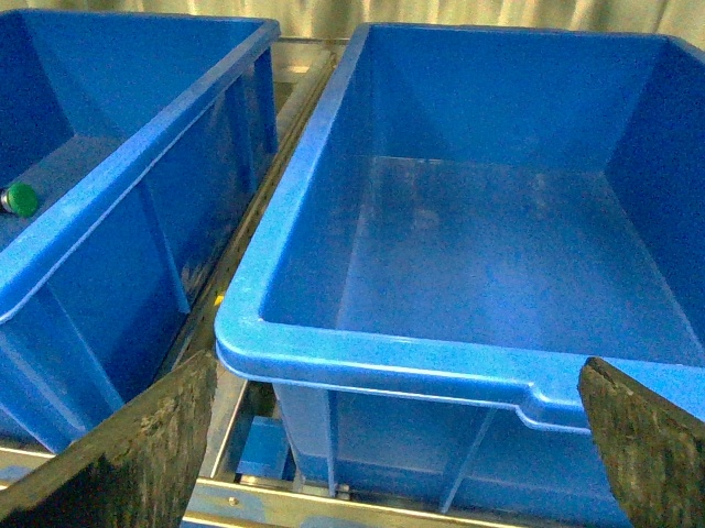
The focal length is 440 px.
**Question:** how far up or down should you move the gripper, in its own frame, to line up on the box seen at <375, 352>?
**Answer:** 1.2 in down

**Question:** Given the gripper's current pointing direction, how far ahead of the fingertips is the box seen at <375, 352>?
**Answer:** 1.6 in

